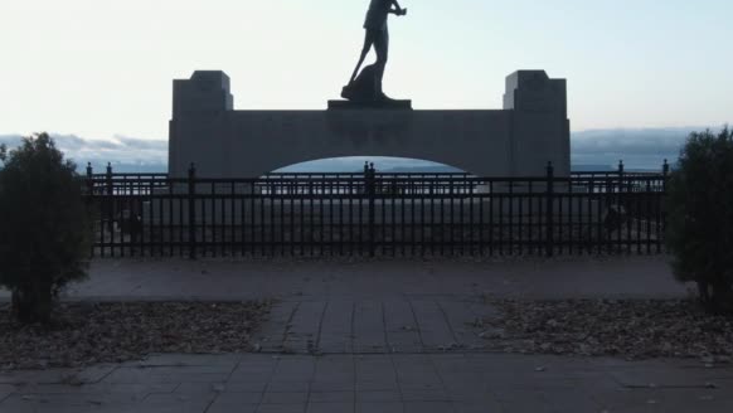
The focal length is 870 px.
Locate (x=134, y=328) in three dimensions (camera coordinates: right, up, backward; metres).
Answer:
(-2.37, -1.24, -8.80)

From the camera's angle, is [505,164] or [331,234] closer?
[331,234]

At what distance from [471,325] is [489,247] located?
6.38m

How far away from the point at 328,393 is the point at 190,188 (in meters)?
8.69

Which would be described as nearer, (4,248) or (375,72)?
(4,248)

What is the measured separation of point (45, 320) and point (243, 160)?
11778 mm

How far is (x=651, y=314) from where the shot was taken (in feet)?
30.8

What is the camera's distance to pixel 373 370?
7135 millimetres

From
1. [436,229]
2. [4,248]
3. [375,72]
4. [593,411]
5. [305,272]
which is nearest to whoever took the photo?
[593,411]

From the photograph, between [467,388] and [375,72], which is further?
[375,72]

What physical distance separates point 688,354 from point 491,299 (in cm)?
311

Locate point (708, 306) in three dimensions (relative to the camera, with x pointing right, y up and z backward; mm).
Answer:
(3659, -1071, -9275)

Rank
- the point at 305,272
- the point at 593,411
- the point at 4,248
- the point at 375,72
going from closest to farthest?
the point at 593,411 < the point at 4,248 < the point at 305,272 < the point at 375,72

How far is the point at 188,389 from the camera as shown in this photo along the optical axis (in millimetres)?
6563

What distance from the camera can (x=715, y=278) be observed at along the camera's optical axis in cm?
913

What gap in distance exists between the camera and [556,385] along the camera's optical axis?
6.63m

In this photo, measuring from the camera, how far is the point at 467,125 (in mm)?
20461

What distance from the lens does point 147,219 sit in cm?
1817

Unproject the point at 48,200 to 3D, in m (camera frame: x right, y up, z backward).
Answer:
(-3.24, 0.06, -8.81)

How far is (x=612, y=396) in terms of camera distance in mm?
6334

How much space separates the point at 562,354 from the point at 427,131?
1302 centimetres

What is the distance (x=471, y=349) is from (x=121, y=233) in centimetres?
863

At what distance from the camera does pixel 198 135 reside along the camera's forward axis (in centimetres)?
2023
